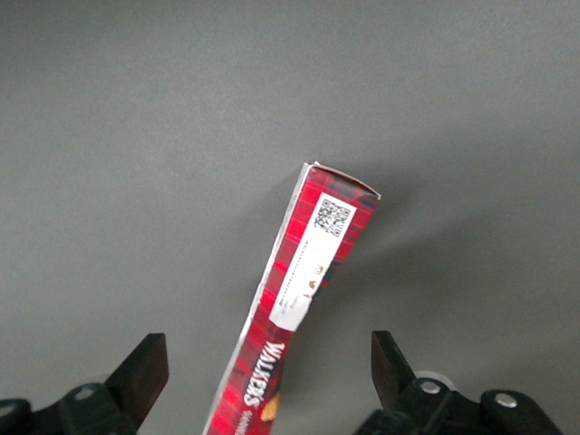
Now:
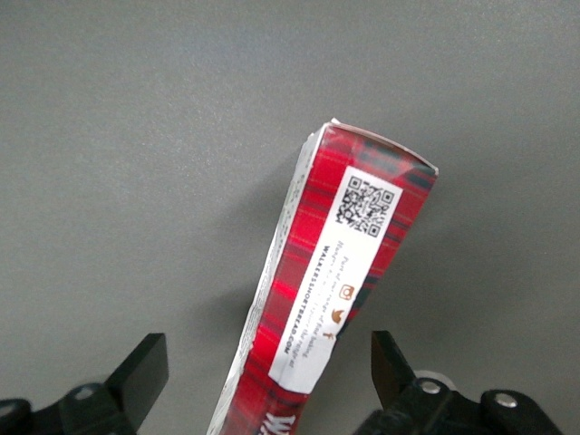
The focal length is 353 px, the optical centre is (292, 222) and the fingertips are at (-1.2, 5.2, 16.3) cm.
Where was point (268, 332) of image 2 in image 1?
[269, 292]
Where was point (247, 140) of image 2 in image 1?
[262, 159]
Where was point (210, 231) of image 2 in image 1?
[232, 225]
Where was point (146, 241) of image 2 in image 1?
[183, 230]
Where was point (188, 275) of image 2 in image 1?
[214, 257]
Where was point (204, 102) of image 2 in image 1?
[230, 129]
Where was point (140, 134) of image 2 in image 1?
[182, 151]
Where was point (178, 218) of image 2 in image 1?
[208, 215]
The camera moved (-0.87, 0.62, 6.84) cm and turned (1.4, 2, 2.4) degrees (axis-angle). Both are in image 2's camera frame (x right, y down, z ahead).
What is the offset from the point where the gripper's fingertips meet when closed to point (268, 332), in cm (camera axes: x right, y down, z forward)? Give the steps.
In image 1: (269, 292)
Lens distortion: small
Corrected for the turn = (269, 292) rotated by (-1.4, -2, -2.4) degrees = (260, 302)
Parallax in y = 302 − 332 = -30 px
Pixels from centre = 302 − 222 = 80 px
Depth = (focal length × move down − pixels from centre × move ahead) / parallax = (353 × 0.62 − 80 × 6.84) / (-30) = (218.86 − 547.2) / (-30) = -328.34 / (-30) = 10.9 cm
Right of the camera = (x − centre x) × depth / focal length = (268 − 292) × 10.9 / 353 = -0.7 cm
Down from the camera = (y − centre y) × depth / focal length = (332 − 222) × 10.9 / 353 = 3.4 cm
From the fingertips = (right, down, depth) − fingertips = (-0.7, 3.4, 10.9) − (-1.2, 5.2, 16.3) = (0.5, -1.8, -5.4) cm
Between the fingers? no
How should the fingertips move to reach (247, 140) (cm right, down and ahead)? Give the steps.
In image 1: (262, 159)
Lens distortion: small
Corrected for the turn = (262, 159) rotated by (-1.4, -2, -2.4) degrees = (247, 169)
Parallax in y = 169 − 140 = 29 px
Pixels from centre = 169 − 222 = -53 px
Depth = (focal length × move down − pixels from centre × move ahead) / parallax = (353 × 0.62 − (-53) × 6.84) / 29 = (218.86 − (-362.52)) / 29 = 581.38 / 29 = 20.0 cm
Right of the camera = (x − centre x) × depth / focal length = (247 − 292) × 20.0 / 353 = -2.5 cm
Down from the camera = (y − centre y) × depth / focal length = (140 − 222) × 20.0 / 353 = -4.6 cm
From the fingertips = (right, down, depth) − fingertips = (-2.5, -4.6, 20.0) − (-1.2, 5.2, 16.3) = (-1.3, -9.8, 3.7) cm
Between the fingers? no
